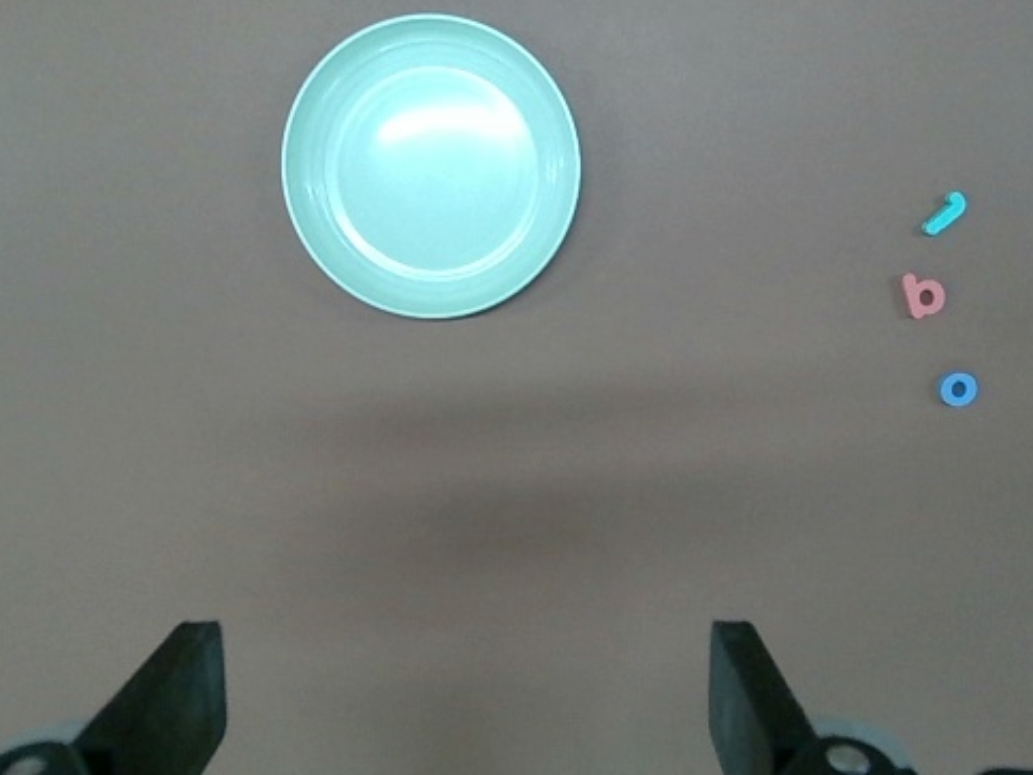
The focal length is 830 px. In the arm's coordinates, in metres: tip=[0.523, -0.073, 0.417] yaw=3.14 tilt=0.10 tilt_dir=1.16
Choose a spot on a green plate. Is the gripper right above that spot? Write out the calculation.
Green plate: pixel (432, 152)
Going straight down, the gripper lands at: (529, 310)
Error right in the picture ≈ -0.063 m
Error up in the picture ≈ 0.109 m
Picture right, in the arm's axes = (cos(yaw), sin(yaw)) = (cos(3.14), sin(3.14)) = (-1.000, 0.002)
Picture up, in the arm's axes = (-sin(yaw), cos(yaw)) = (-0.002, -1.000)
Move = error right · picture right + error up · picture up = -0.063 · (-1.000, 0.002) + 0.109 · (-0.002, -1.000) = (0.063, -0.109) m
Target = tip + move = (0.523, -0.073) + (0.063, -0.109) = (0.586, -0.182) m
Distance to move = √(0.063² + (-0.109)²) = 0.126 m
Lined up (within 0.02 m)? 0.126 ≥ 0.02, so no
